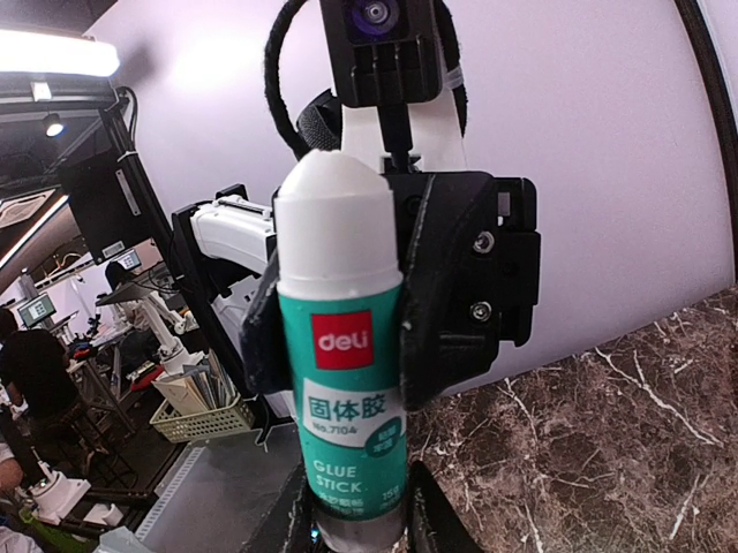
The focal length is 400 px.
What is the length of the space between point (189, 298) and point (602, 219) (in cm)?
73.6

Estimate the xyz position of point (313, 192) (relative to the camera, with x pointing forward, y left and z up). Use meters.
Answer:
(0.063, 0.007, 0.014)

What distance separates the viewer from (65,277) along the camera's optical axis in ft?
10.031

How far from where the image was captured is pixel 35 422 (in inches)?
71.31

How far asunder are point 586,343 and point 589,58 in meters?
0.475

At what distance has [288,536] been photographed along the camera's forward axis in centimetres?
6.1

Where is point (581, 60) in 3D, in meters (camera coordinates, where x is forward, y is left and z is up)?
(0.471, -0.339, 0.329)

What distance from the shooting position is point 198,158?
2.043ft

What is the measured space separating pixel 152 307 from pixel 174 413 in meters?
0.438

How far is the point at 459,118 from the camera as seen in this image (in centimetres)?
14.6

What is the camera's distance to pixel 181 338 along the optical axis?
51.14 inches

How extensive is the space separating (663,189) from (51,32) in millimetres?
984

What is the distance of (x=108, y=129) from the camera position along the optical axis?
0.604m

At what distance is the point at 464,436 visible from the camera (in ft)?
1.750

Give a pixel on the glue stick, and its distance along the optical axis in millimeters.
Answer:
[343,380], 66 millimeters

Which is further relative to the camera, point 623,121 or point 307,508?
point 623,121

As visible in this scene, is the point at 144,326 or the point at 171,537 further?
the point at 144,326

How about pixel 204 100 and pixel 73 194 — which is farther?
pixel 73 194
